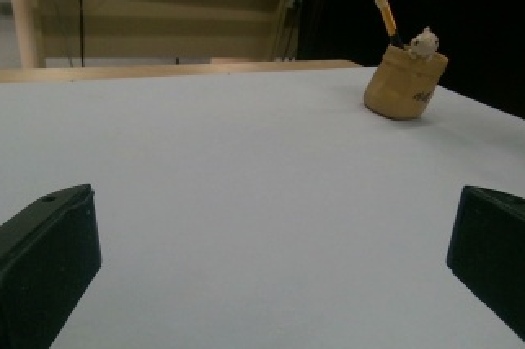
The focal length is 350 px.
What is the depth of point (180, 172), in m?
0.26
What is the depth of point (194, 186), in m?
0.25
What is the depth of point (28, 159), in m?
0.24
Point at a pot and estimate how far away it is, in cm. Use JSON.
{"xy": [403, 80], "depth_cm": 41.6}
